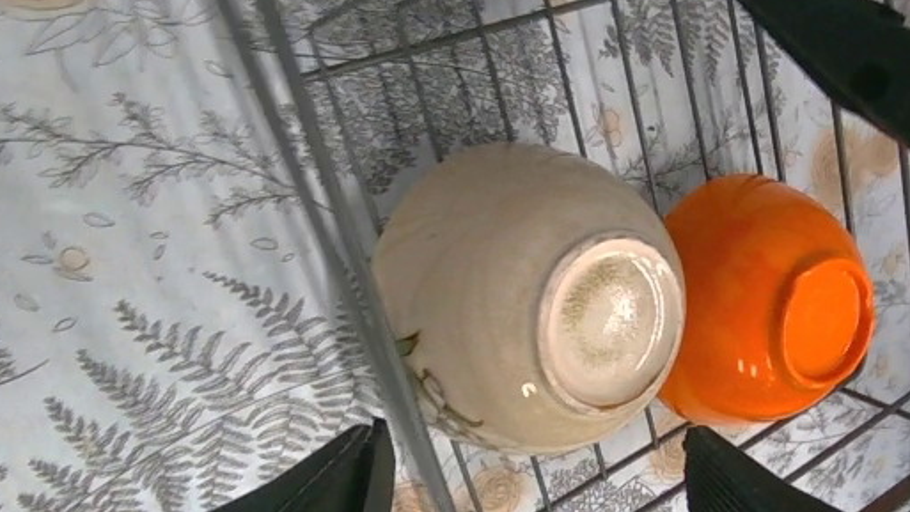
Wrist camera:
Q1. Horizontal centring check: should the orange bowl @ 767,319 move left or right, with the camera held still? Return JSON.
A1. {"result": "left"}

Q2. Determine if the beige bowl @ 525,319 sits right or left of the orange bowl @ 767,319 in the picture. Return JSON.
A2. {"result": "left"}

